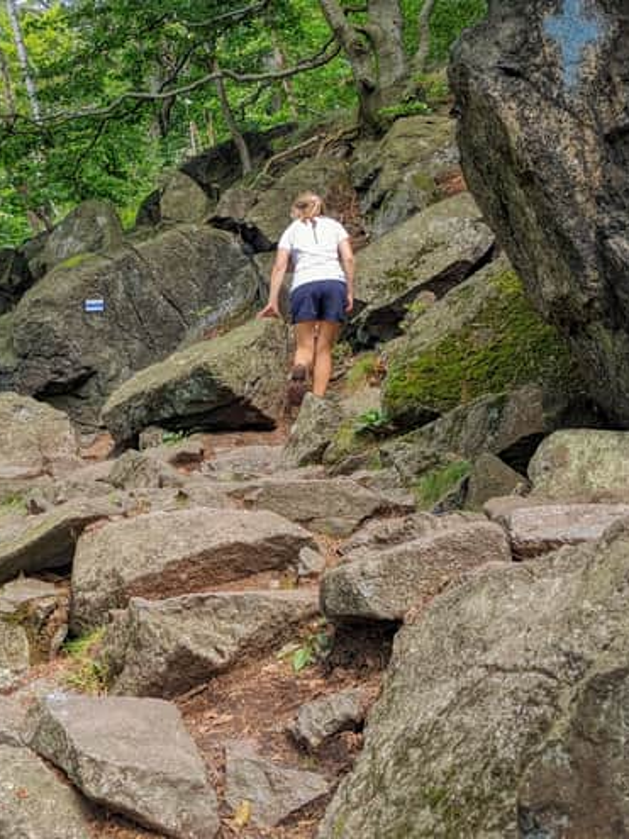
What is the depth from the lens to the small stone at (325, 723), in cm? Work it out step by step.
Opposite edges: (291, 735), (372, 693)
Actual size parallel to the image plane ≈ 35.9 cm
Size in pixels = √((372 - 291)² + (735 - 693)²) = 91 px
Focal length ≈ 1000 px
Depth = focal length × actual size / size in pixels = 1000 × 35.9 / 91 = 394.5 cm
